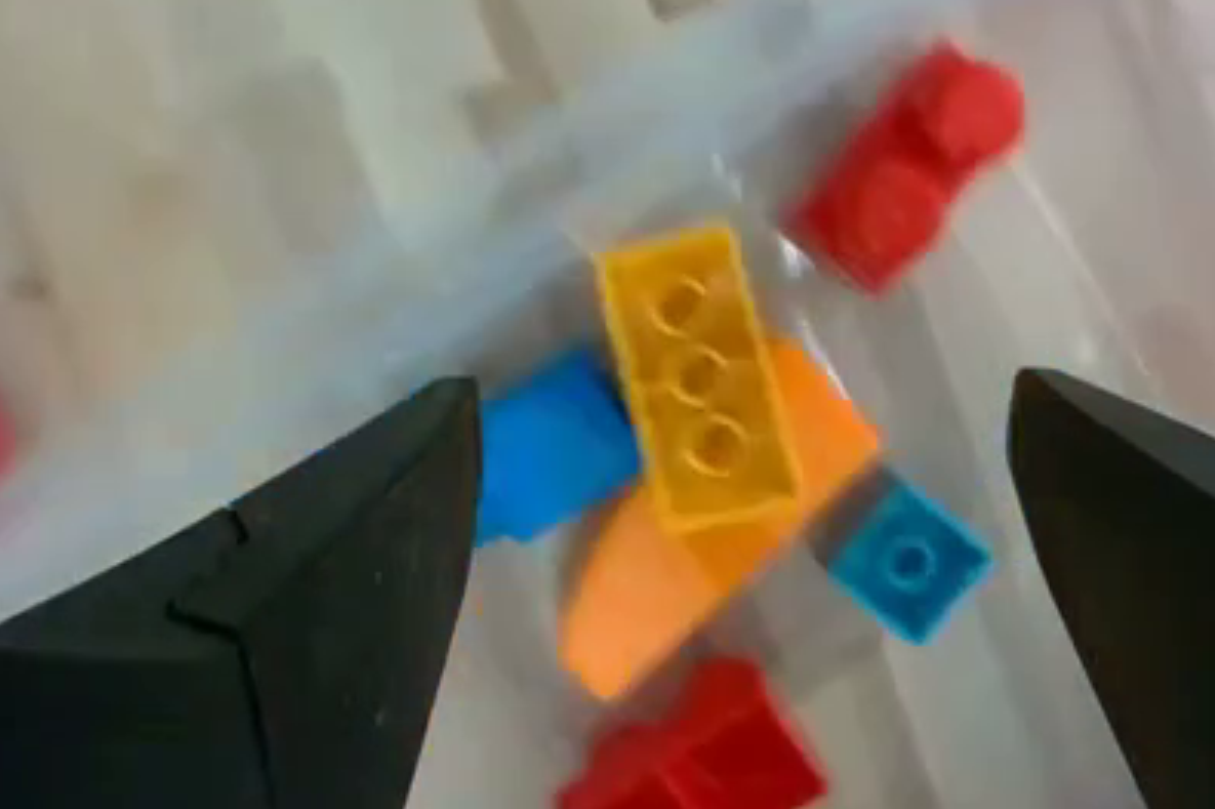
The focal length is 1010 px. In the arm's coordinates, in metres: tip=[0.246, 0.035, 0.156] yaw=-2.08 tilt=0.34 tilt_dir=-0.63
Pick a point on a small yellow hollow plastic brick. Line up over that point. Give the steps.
Small yellow hollow plastic brick: pixel (702, 401)
Where the gripper would land: (700, 330)
Offset right in the image ≈ 0.000 m
Offset up in the image ≈ -0.016 m
Image right, in the arm's axes = (cos(yaw), sin(yaw)) = (cos(-2.08), sin(-2.08)) = (-0.487, -0.873)
Image up, in the arm's axes = (-sin(yaw), cos(yaw)) = (0.873, -0.487)
Move = offset right × image right + offset up × image up = 0.000 × (-0.487, -0.873) + (-0.016) × (0.873, -0.487) = (-0.014, 0.008) m
Goal = tip + move = (0.246, 0.035) + (-0.014, 0.008) = (0.232, 0.043) m
Length of the move = √((-0.014)² + 0.008²) = 0.016 m
Lined up to begin with (within 0.02 m)? 0.016 < 0.02, so yes
